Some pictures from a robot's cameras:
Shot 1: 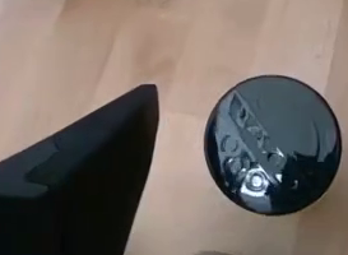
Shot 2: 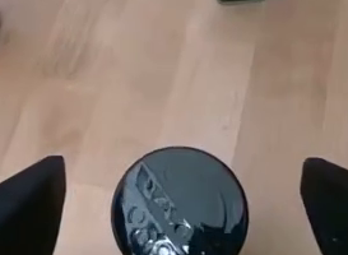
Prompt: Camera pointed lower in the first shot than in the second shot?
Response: Yes

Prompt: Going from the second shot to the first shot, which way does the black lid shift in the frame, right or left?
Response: Right

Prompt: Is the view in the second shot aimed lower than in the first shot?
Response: No

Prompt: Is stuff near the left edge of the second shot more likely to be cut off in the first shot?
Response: No

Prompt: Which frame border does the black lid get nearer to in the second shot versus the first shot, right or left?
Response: Left

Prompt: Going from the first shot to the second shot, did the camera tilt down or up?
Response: Up

